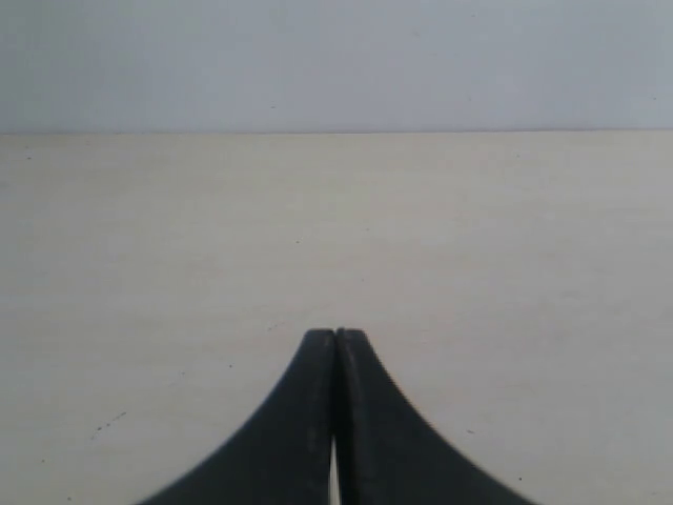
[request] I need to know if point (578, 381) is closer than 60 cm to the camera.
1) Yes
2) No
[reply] 1) Yes
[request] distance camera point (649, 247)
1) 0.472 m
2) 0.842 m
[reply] 1) 0.472 m
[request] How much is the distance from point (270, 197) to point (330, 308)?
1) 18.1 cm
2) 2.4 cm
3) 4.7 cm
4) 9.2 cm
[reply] 1) 18.1 cm
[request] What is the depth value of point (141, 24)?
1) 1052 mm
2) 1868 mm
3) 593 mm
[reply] 3) 593 mm
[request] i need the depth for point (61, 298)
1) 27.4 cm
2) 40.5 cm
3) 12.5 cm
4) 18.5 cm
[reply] 2) 40.5 cm
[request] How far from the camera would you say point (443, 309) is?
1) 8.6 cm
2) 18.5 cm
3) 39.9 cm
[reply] 3) 39.9 cm
